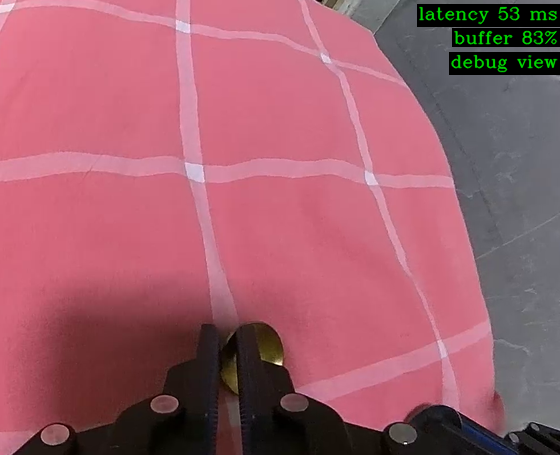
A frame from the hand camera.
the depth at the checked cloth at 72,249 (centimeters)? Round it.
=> 11 cm
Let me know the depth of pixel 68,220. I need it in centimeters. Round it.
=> 11 cm
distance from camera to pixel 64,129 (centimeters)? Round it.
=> 12 cm
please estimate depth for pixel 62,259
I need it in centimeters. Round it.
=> 11 cm
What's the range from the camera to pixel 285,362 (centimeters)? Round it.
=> 13 cm
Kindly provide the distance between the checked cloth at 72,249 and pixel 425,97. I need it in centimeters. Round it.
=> 77 cm
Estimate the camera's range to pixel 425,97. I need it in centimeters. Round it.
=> 69 cm
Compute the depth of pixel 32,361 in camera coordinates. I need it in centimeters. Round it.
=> 9 cm
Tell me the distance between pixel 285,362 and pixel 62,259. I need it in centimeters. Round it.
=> 9 cm
